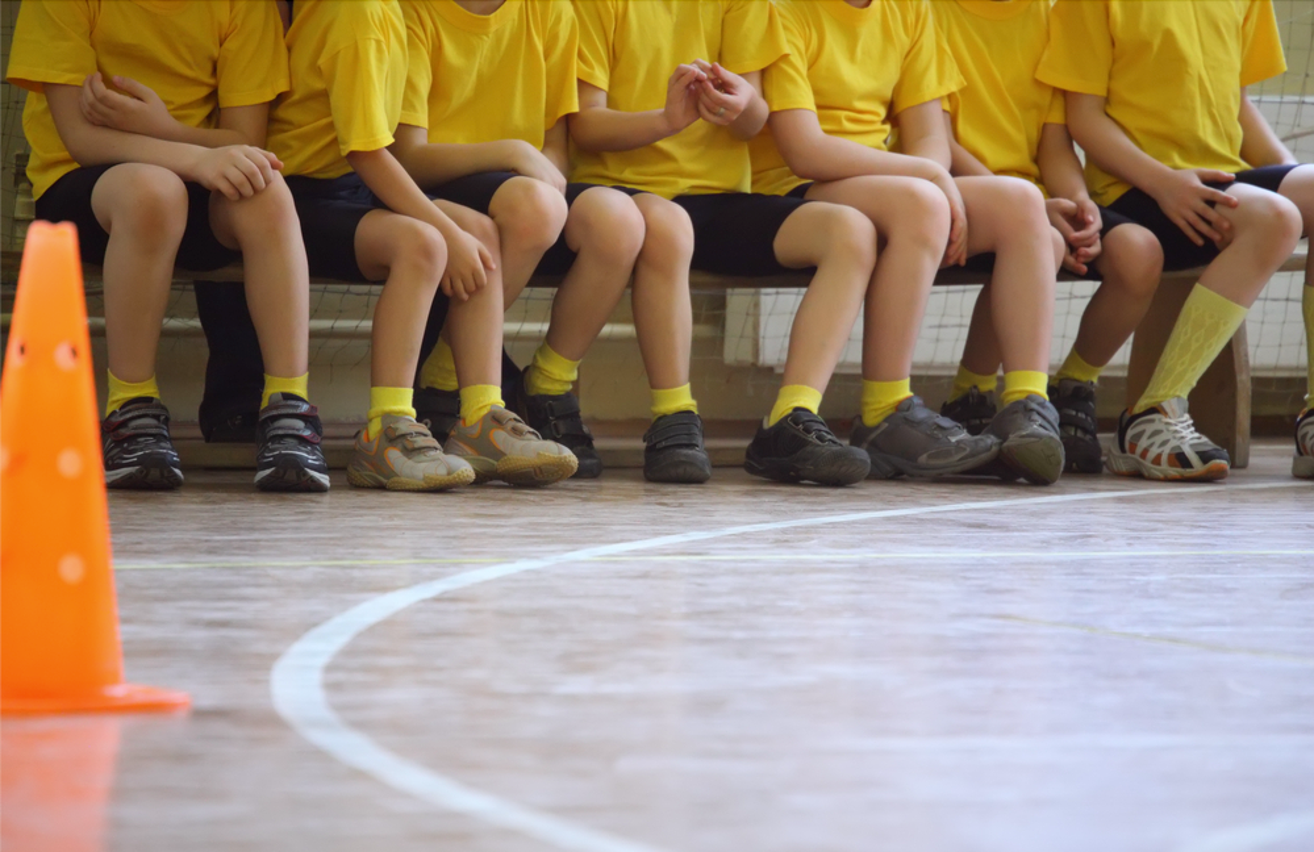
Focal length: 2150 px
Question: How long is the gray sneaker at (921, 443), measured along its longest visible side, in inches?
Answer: 8.7 inches

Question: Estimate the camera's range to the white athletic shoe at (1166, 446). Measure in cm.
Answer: 327.4 centimeters

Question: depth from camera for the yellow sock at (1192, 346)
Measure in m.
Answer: 3.353 meters

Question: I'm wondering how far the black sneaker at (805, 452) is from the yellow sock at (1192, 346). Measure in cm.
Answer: 70.4 centimeters

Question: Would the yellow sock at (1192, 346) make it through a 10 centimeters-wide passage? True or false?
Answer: true

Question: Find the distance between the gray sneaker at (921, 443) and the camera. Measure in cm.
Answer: 316.1 centimeters

